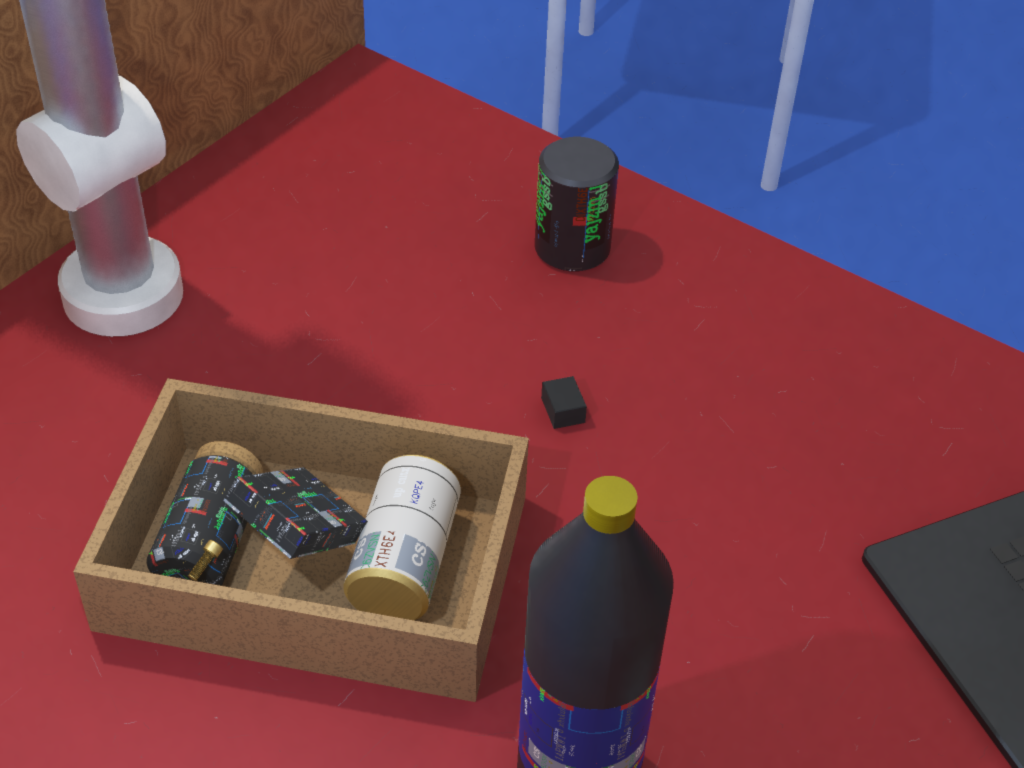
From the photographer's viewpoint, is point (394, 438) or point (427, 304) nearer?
point (394, 438)

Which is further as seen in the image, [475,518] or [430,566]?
[475,518]

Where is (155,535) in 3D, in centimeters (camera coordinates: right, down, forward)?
(-28.6, 12.2, 123.8)

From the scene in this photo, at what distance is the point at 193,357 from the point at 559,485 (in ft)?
1.16

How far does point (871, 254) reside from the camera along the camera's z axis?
8.199ft

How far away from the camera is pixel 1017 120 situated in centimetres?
276.3

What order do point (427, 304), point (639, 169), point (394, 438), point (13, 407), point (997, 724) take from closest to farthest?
point (997, 724), point (394, 438), point (13, 407), point (427, 304), point (639, 169)

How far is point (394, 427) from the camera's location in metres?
1.23

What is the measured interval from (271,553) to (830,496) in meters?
0.46

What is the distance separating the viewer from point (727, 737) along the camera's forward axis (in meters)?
1.13

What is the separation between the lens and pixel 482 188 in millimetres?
1558

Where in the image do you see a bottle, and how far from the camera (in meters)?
[593, 637], 0.907 meters

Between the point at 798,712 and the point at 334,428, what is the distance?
425 millimetres

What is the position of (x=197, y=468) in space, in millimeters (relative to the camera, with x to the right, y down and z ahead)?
(-247, 66, 1213)

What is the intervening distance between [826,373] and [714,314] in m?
0.12

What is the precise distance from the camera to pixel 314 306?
143.1 cm

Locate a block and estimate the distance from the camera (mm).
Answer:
(563, 402), 1326 mm

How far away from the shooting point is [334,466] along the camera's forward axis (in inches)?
50.46

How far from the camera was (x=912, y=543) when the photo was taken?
4.080ft
